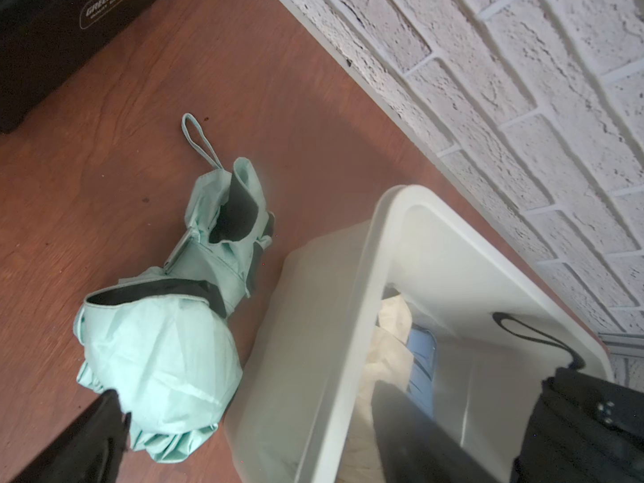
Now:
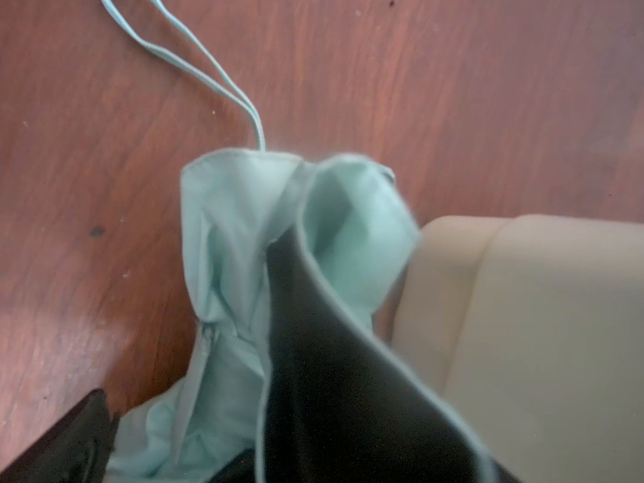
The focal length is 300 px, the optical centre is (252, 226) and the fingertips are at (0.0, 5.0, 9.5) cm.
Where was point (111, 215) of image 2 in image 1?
[154, 196]
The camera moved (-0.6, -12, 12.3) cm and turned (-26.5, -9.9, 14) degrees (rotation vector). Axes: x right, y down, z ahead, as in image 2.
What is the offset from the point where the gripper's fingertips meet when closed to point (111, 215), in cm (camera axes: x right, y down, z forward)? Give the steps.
Match in image 1: (154, 196)
Lens distortion: small
Without the rotation = (154, 196) rotated by (26.5, 9.9, -14) degrees = (176, 67)
Parallax in y = 67 - 215 = -148 px
Pixels from centre = 67 - 226 = -159 px
Depth = (focal length × move down - pixels from centre × move ahead) / parallax = (300 × (-12) - (-159) × 12.3) / (-148) = (-3600 - (-1955.7)) / (-148) = -1644.3 / (-148) = 11.1 cm
Right of the camera = (x - centre x) × depth / focal length = (111 - 252) × 11.1 / 300 = -5.2 cm
Down from the camera = (y - centre y) × depth / focal length = (215 - 226) × 11.1 / 300 = -0.4 cm
Offset = (right, down, depth) - fingertips = (-5.2, -0.4, 11.1) - (0.0, 5.0, 9.5) = (-5.2, -5.4, 1.6) cm
Would closing now pinch that exact spot? no
